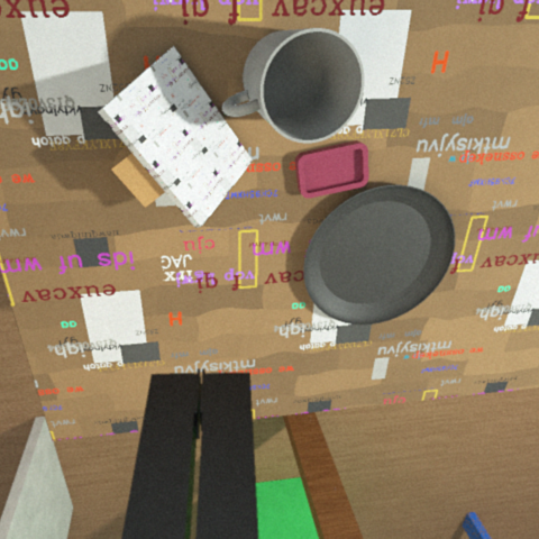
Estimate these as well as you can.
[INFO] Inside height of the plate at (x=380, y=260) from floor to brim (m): 0.015 m
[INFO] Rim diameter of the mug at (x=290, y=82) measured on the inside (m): 0.089 m
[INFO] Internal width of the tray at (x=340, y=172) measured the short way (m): 0.041 m
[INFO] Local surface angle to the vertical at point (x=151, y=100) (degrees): 46 deg
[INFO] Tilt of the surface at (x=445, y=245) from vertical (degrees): 58 deg
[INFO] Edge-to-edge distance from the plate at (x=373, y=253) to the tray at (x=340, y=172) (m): 0.006 m
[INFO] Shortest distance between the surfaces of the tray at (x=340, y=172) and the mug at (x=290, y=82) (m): 0.042 m
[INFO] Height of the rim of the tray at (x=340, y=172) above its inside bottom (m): 0.008 m
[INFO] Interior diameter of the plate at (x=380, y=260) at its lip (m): 0.209 m
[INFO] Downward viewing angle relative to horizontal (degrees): 59 deg
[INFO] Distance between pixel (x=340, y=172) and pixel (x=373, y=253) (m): 0.132 m
